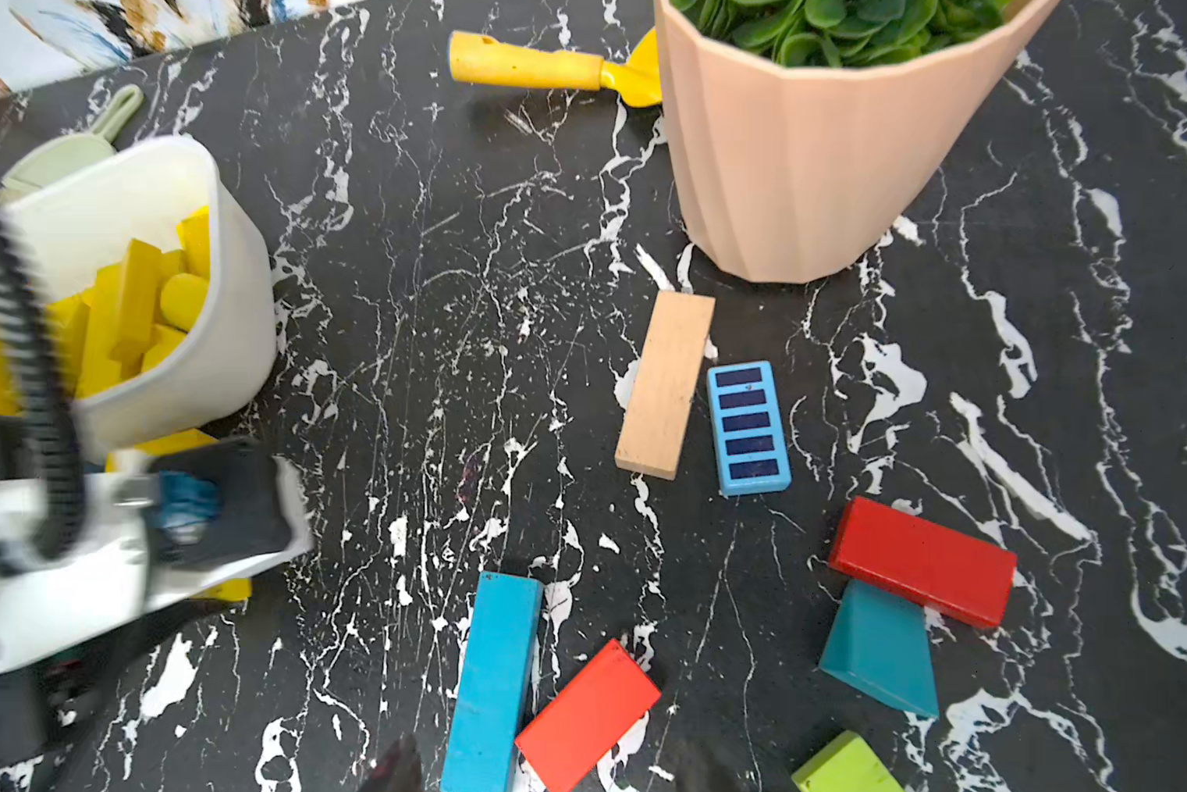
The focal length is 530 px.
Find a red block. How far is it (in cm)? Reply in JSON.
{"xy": [588, 722], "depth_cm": 22.2}
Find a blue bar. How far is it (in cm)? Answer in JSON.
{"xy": [491, 687], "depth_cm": 23.4}
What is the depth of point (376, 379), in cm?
31.3
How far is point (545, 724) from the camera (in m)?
0.225
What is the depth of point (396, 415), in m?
0.303
